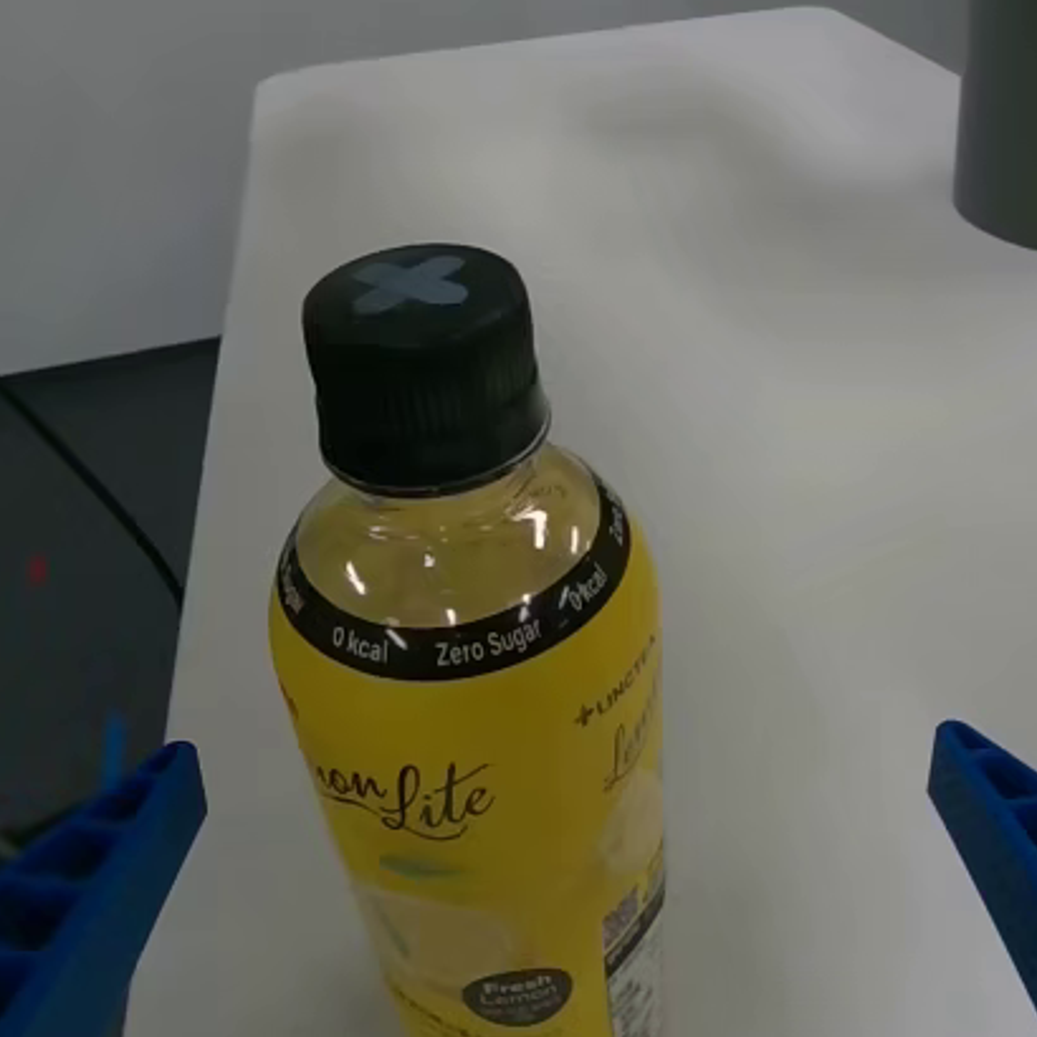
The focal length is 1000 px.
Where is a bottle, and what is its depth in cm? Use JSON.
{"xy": [469, 663], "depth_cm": 13.5}
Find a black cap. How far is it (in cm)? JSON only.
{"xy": [403, 368], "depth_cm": 12.1}
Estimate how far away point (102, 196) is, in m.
1.813
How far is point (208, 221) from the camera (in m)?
1.890
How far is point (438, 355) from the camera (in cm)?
12.1
